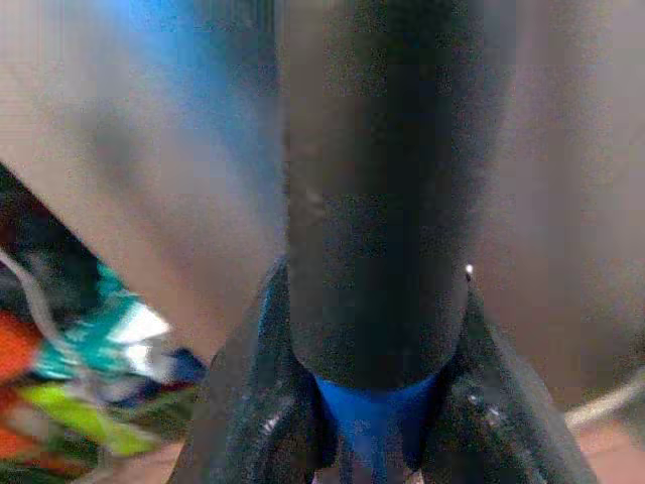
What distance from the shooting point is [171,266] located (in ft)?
1.226

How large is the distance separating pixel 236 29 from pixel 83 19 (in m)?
0.090

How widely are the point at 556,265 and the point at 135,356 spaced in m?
0.638

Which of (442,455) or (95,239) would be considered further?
(95,239)

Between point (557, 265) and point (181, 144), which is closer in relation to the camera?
point (181, 144)

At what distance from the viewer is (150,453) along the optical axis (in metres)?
1.026

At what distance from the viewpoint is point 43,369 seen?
27.88 inches

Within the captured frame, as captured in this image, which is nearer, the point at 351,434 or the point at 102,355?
the point at 351,434

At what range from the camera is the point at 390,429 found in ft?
0.204

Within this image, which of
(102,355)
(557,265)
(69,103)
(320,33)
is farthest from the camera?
(102,355)

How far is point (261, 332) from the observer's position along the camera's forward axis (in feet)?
0.209

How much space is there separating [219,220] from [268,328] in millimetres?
299

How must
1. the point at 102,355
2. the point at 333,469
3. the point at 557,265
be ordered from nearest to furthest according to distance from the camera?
the point at 333,469 → the point at 557,265 → the point at 102,355

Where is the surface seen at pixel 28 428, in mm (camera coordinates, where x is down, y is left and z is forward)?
(413, 632, 878)

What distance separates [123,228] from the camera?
0.339m

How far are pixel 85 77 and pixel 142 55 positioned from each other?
0.132ft

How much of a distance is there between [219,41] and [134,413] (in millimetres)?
853

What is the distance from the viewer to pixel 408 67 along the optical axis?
0.047m

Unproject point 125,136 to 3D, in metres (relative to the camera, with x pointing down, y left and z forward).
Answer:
(-0.072, 0.141, 0.292)

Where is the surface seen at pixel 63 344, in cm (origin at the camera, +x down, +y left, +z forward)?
(18.8, 44.8, 70.7)

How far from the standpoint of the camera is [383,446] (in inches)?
2.51

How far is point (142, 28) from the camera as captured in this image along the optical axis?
253mm

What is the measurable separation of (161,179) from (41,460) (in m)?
0.953
